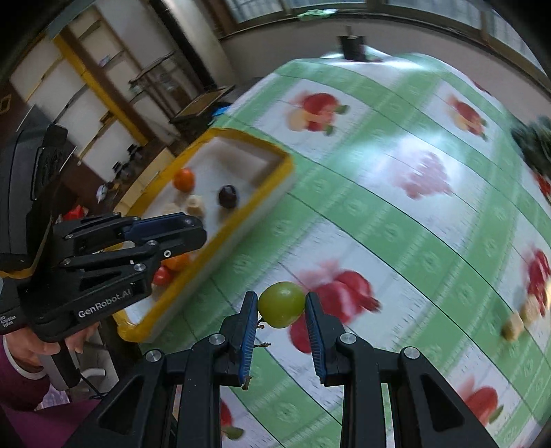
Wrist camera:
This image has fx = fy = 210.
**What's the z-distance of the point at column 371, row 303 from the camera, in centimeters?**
17cm

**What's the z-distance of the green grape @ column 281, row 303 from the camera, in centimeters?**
11cm

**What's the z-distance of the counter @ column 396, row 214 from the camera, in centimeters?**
20cm

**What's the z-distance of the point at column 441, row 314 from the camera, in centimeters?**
14cm

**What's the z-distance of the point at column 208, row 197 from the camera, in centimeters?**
29cm

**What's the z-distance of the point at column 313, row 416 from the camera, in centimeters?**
14cm

